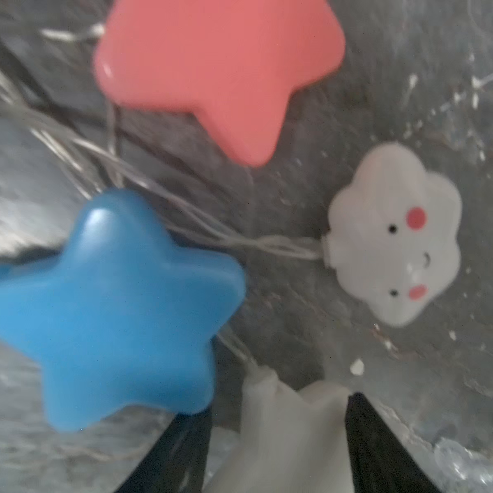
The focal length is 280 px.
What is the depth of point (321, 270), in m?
0.102
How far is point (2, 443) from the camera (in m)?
0.078
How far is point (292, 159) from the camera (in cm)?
8.8
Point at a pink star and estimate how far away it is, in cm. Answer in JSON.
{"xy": [219, 60], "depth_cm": 5.8}
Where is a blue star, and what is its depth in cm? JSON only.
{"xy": [114, 312], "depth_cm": 6.3}
